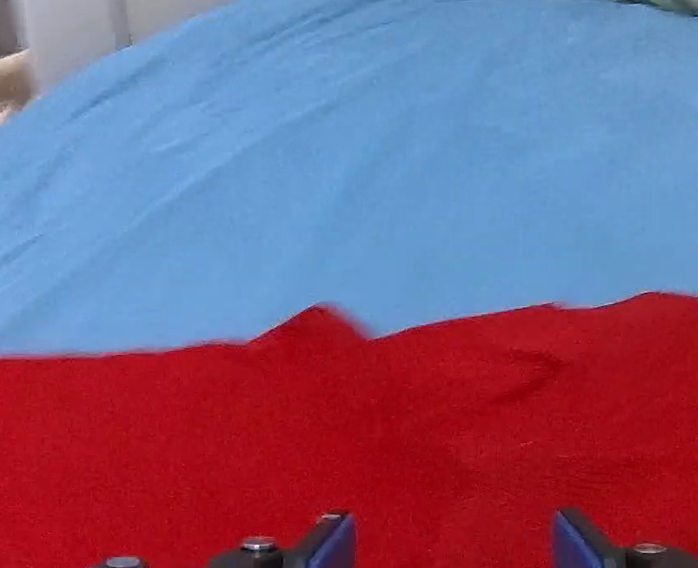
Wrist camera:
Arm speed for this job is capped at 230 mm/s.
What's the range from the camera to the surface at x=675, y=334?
Around 25.9cm.

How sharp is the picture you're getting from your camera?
Somewhat soft and blurry

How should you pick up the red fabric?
Pinch a raised fold or edge gently and lift it slowly so it doesn't snag.

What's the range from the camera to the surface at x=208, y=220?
Around 38.0cm.

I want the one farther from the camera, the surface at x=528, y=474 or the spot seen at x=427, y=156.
The spot seen at x=427, y=156.

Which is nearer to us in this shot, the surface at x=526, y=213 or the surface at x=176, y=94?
The surface at x=526, y=213.

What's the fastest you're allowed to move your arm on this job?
230 mm/s

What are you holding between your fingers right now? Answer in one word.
Nothing

